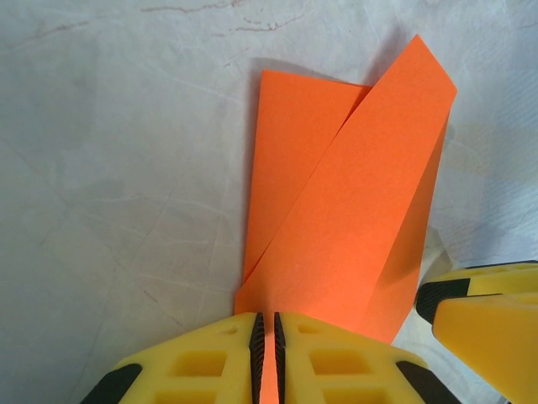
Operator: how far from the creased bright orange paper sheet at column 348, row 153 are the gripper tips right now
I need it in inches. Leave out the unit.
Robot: 2.2
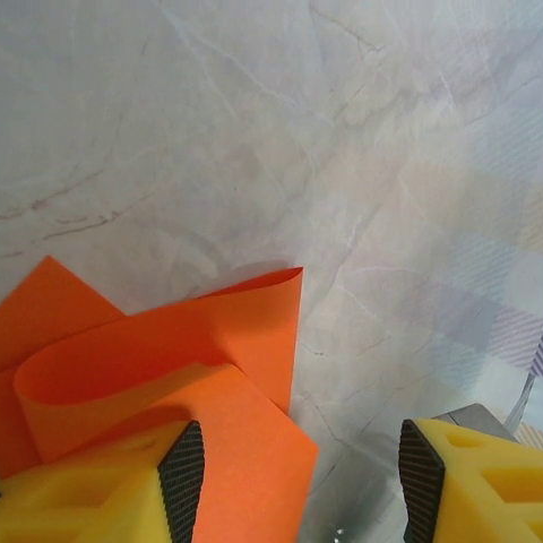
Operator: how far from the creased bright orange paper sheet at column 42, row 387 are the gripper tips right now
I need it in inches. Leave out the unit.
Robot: 2.0
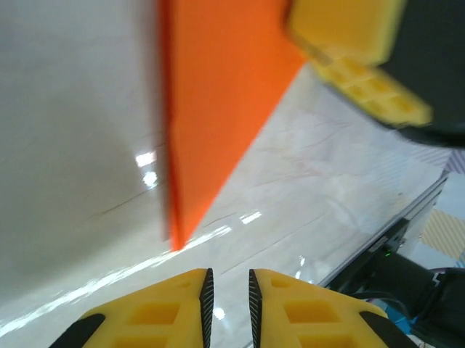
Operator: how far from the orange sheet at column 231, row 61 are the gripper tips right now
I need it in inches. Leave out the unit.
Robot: 3.0
